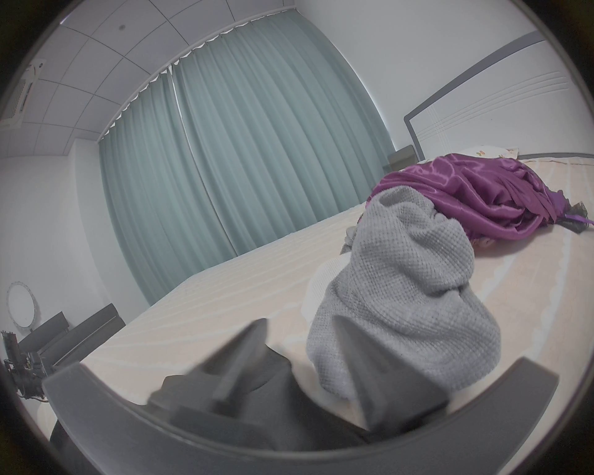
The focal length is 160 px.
(1) camera to point (x=227, y=117) distance pls
In m, please.
Solution: 1.165
(2) Is point (x=161, y=306) farther from the camera than point (x=240, y=232)? Return a boolean.
Solution: False
(3) Quick one: how much further out is point (x=296, y=280) than point (x=378, y=258)? In m, please.
Solution: 0.223
(4) For this image, determine the depth of point (x=314, y=210). In m, please.
Solution: 1.330
